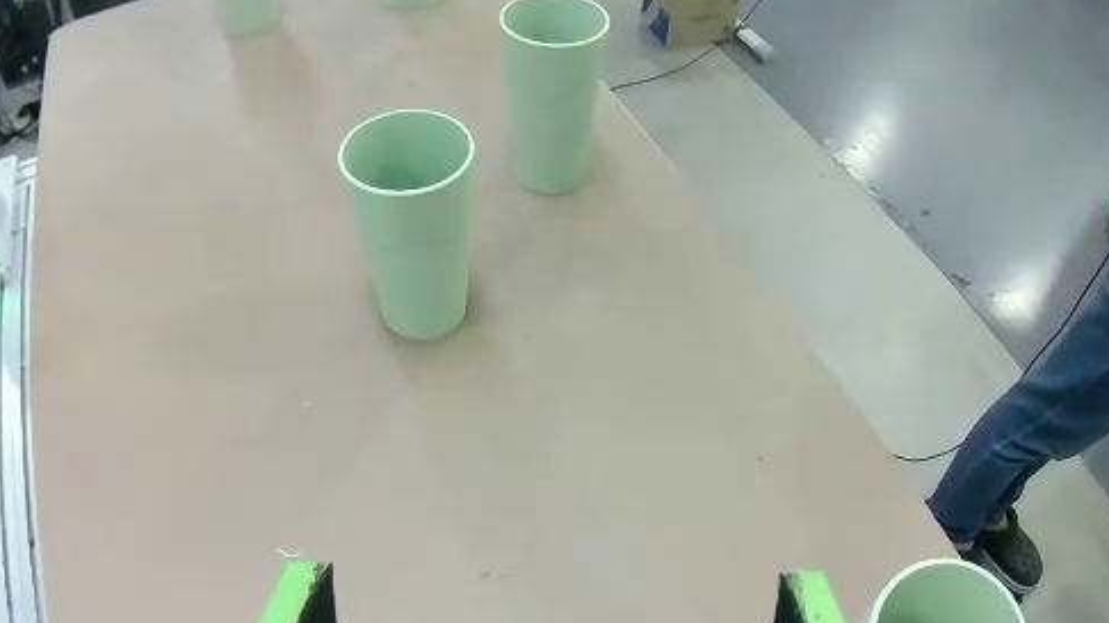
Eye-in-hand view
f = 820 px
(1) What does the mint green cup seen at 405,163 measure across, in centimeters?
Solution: 7.2
